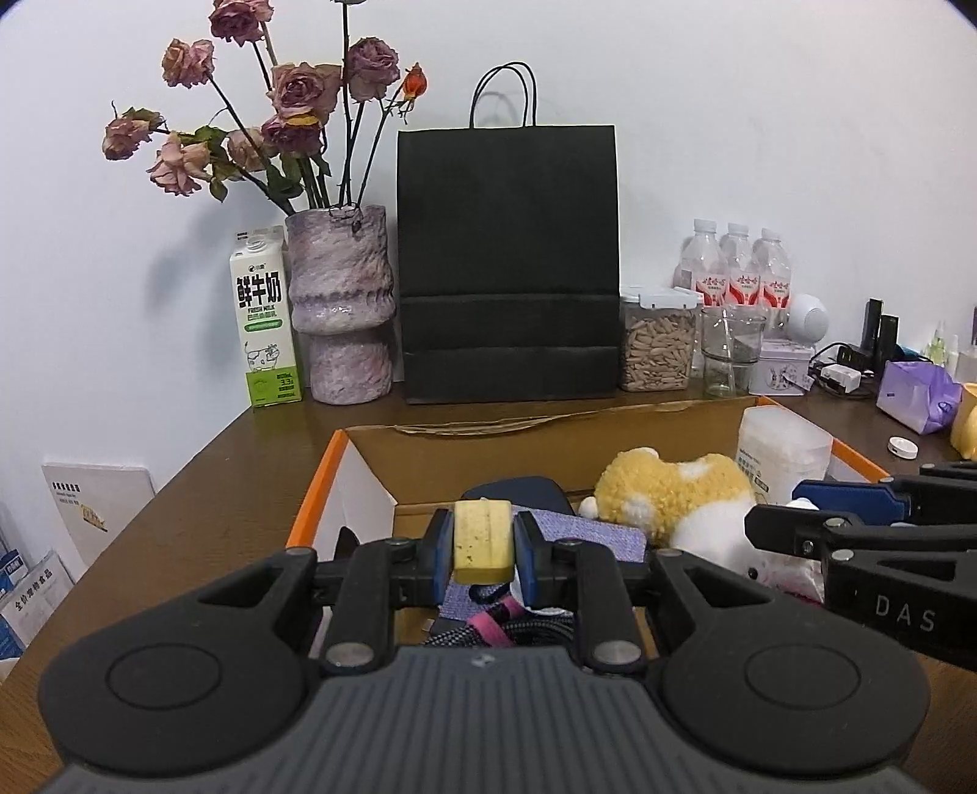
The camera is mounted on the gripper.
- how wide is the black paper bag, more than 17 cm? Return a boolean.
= True
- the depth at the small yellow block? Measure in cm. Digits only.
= 13.5
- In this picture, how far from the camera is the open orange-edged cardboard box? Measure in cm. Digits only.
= 22.8
